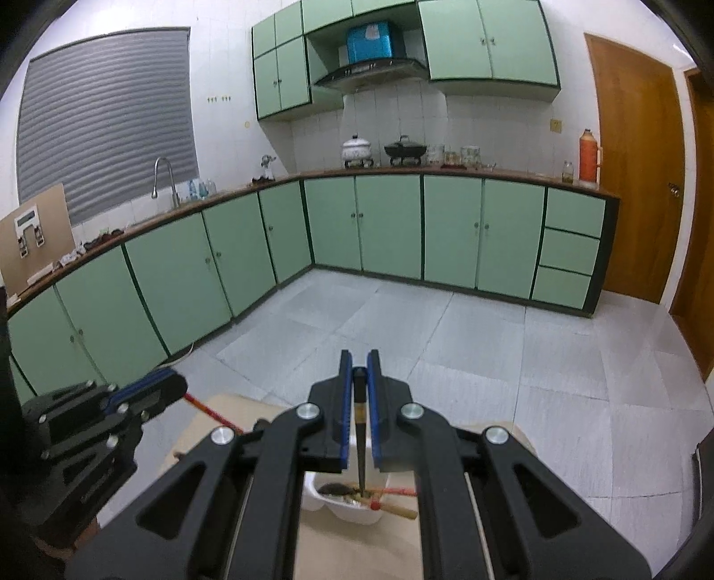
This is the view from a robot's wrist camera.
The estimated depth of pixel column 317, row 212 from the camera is 1979 mm.
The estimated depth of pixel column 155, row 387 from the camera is 118 mm.
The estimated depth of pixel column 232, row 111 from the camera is 1715 mm.
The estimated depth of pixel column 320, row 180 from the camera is 1836 mm.
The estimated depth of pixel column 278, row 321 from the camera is 1605 mm.
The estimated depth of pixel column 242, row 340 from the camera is 1462 mm.
